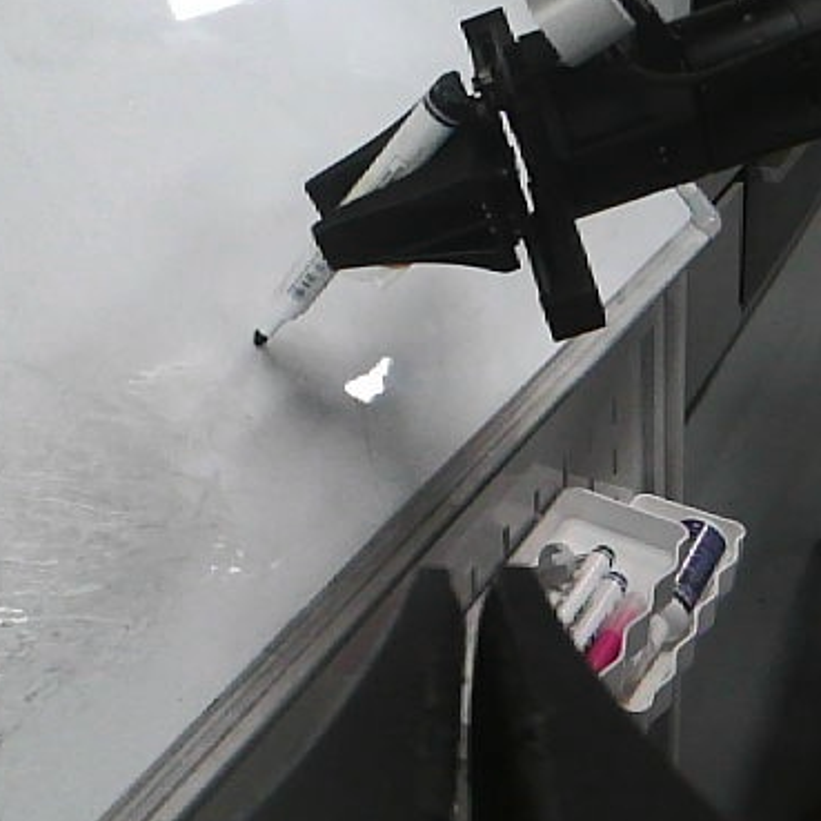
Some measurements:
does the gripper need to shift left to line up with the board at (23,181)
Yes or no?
Yes.

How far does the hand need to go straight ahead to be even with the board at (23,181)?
31.0 centimetres from the fingertips.

